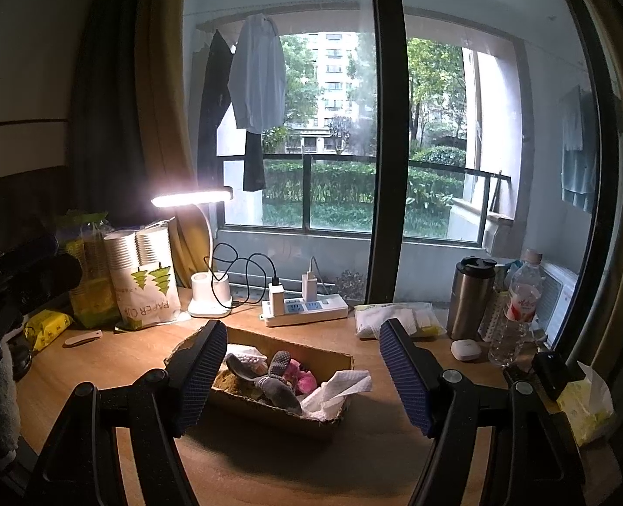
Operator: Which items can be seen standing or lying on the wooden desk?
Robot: Lamp, paper cups, power strip, cardboard box, tumbler, plastic bottle
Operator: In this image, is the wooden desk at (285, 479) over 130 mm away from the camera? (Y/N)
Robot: Y.
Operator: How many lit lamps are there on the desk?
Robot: There is one lit lamp.
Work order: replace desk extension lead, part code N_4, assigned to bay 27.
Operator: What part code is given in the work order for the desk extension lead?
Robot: The part code given is N_4.
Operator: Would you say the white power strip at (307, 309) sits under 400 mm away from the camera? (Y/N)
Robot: N.
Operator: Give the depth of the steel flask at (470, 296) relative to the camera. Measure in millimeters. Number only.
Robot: 458
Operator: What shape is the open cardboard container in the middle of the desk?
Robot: Rectangular
